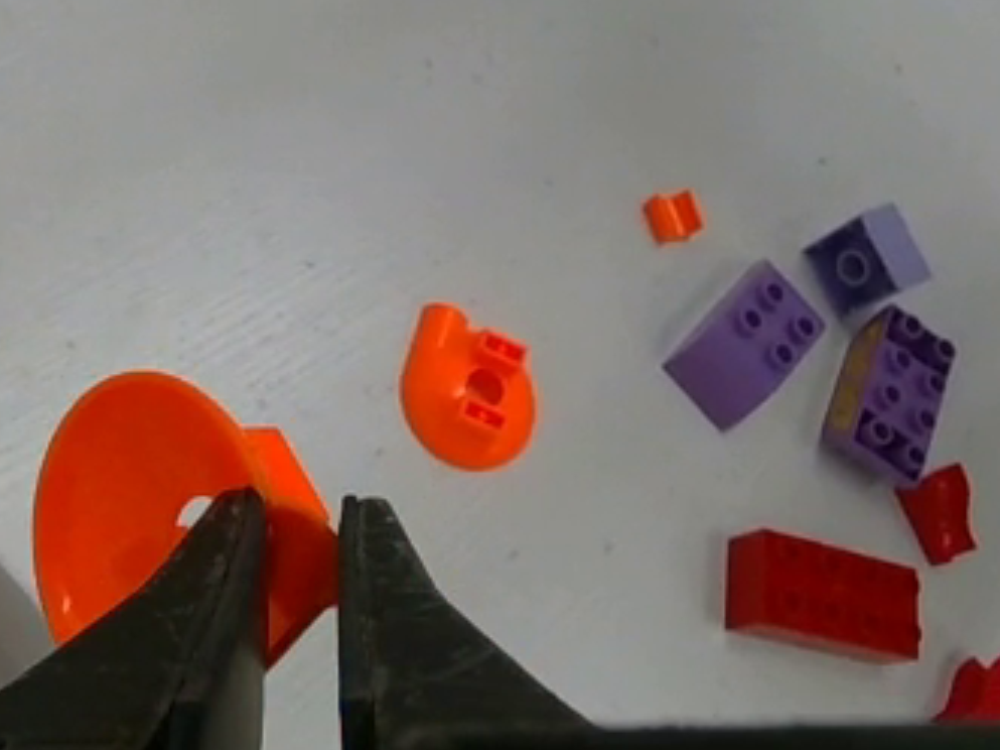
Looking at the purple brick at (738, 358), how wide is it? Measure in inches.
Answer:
1.3 in.
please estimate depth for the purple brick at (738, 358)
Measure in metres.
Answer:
0.401 m.
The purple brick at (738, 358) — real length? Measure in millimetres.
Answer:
53 mm.
